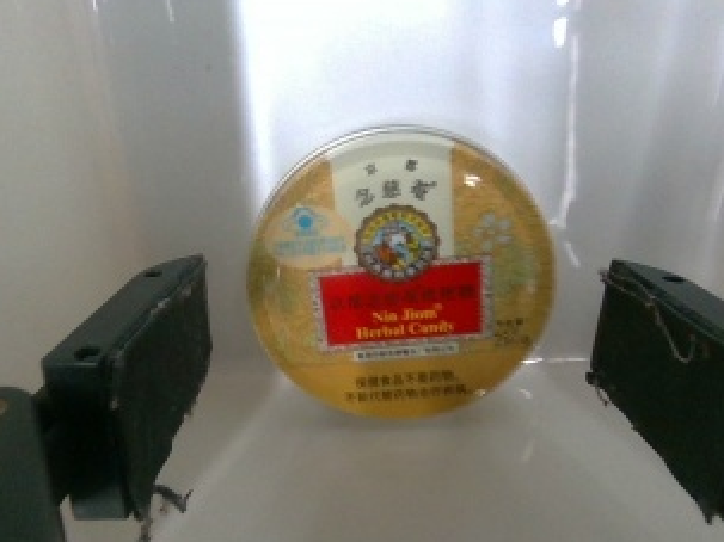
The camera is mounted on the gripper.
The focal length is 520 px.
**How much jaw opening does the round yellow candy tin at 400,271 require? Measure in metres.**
The round yellow candy tin at 400,271 has a width of 0.069 m.

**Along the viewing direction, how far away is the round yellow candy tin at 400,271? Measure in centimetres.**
The round yellow candy tin at 400,271 sits 11.7 cm from the camera.

